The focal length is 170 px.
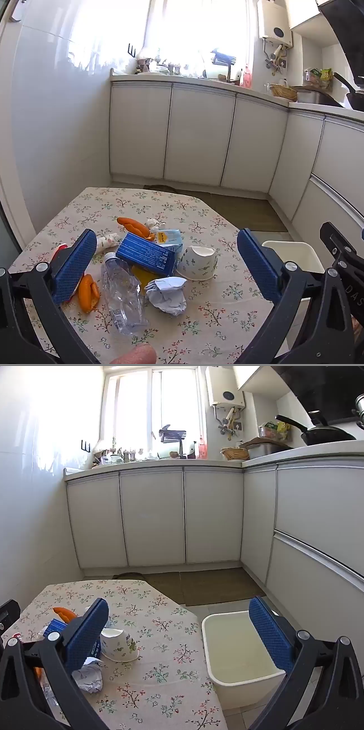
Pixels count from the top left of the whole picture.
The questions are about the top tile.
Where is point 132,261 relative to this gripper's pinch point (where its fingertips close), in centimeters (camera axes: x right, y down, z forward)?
(-7.8, 11.1, 15.5)

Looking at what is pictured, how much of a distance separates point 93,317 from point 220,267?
299mm

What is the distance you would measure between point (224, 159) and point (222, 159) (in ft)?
0.039

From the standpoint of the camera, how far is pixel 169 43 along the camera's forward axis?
131.9 centimetres

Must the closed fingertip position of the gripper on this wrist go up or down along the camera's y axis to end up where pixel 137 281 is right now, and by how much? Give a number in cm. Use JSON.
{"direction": "down", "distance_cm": 14.8}

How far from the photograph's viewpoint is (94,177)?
0.949 metres

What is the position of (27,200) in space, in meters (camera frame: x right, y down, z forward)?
(-0.532, 0.063, 0.419)

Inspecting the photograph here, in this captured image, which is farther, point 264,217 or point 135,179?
point 135,179

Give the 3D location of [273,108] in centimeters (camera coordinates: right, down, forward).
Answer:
(62.0, -48.8, 95.9)

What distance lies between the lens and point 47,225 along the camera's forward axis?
1.266 ft

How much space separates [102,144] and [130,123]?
0.737ft

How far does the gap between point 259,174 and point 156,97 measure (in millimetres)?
863

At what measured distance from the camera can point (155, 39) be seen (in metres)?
1.299

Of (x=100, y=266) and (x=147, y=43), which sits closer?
(x=100, y=266)

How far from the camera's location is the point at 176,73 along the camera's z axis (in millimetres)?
1410

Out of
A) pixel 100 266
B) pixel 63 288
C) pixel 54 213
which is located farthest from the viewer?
pixel 54 213

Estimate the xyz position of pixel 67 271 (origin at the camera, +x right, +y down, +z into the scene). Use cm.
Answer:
(-5.5, 4.4, 6.2)

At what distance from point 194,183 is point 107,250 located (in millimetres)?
892

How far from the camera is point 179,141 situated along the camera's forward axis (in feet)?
3.535

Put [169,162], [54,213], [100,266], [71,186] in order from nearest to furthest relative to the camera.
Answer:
1. [100,266]
2. [54,213]
3. [71,186]
4. [169,162]

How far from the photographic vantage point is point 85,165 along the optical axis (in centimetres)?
82.3

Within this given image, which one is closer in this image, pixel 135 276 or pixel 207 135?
pixel 135 276

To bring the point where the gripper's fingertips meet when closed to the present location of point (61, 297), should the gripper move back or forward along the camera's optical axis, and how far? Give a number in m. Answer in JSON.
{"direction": "back", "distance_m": 0.078}

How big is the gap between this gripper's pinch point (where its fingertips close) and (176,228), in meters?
0.367

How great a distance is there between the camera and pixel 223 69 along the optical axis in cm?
119.1

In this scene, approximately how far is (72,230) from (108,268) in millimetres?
199

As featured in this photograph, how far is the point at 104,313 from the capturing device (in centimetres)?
22.1
